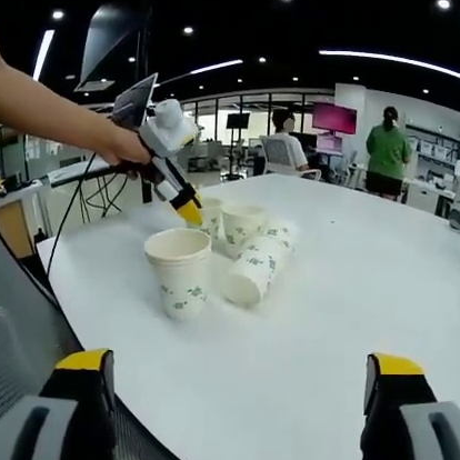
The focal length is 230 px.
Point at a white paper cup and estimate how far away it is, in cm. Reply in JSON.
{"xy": [177, 261], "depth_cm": 23.2}
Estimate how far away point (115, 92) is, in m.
4.286
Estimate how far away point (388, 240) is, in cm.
51.8
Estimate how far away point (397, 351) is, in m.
0.216
